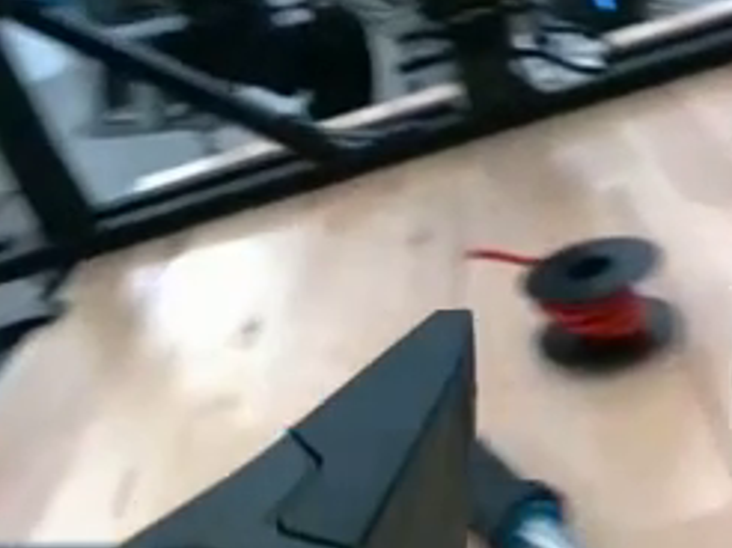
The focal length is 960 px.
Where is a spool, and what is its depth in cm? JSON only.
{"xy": [611, 326], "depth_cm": 43.3}
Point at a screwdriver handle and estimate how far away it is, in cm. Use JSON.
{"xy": [510, 498], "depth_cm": 33.3}
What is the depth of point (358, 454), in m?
0.07
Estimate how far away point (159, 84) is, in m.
0.73
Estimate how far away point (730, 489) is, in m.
0.35
